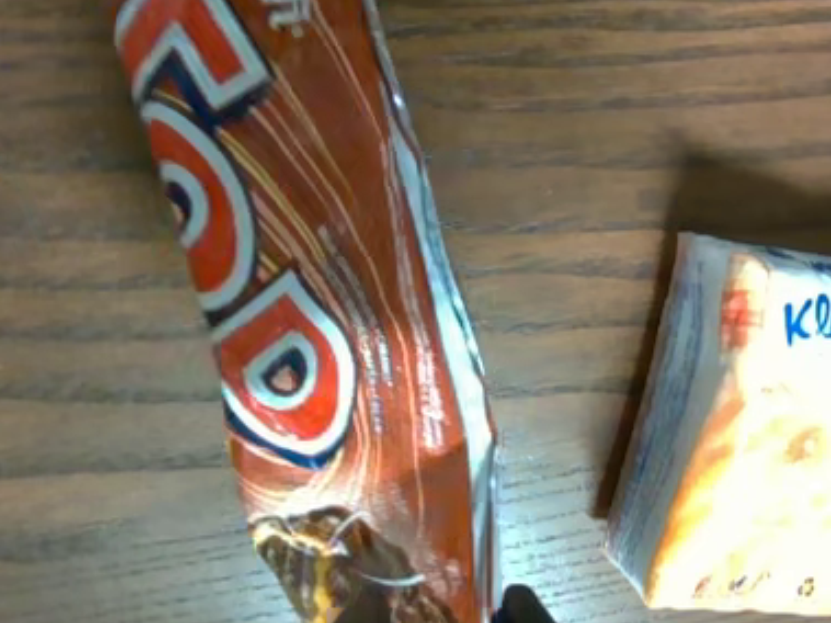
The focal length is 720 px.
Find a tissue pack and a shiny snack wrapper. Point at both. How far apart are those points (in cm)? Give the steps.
Tissue pack: at (783, 424), depth ~ 12.8 cm
Shiny snack wrapper: at (303, 306), depth ~ 11.3 cm
Offset across the image ~ 8.6 cm
Depth offset = 12.8 - 11.3 = 1.5 cm
Distance = sqrt(offset across the image**2 + depth offset**2) = sqrt(8.6**2 + 1.5**2) = 8.7 cm
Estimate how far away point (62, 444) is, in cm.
14.4
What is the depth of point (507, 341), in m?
0.151
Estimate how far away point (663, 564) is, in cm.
14.0
